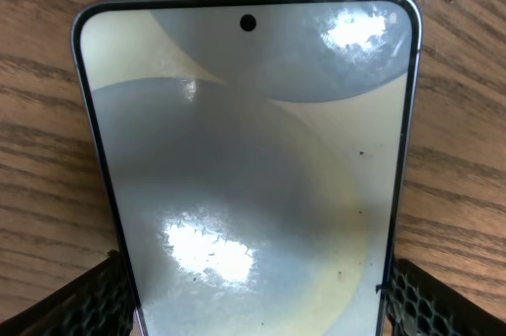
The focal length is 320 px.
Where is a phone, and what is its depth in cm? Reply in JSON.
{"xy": [249, 90], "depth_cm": 7.0}
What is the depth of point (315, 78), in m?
0.07
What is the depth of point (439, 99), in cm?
8.4
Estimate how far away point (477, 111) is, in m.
0.09
